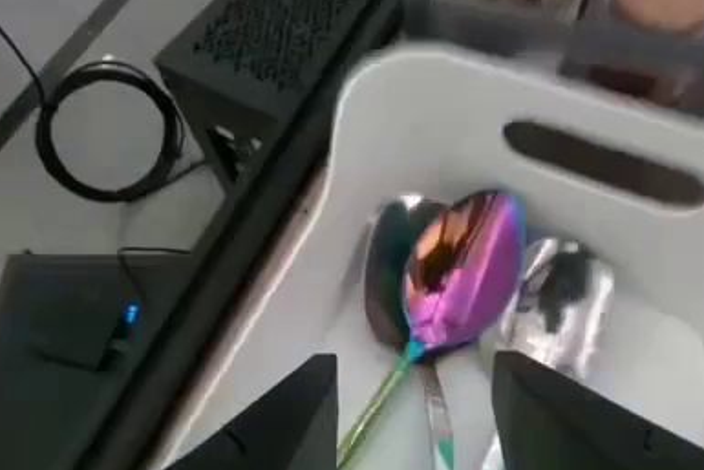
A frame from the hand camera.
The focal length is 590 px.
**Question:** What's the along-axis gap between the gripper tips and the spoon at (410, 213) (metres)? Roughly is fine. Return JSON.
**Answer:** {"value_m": 0.10}

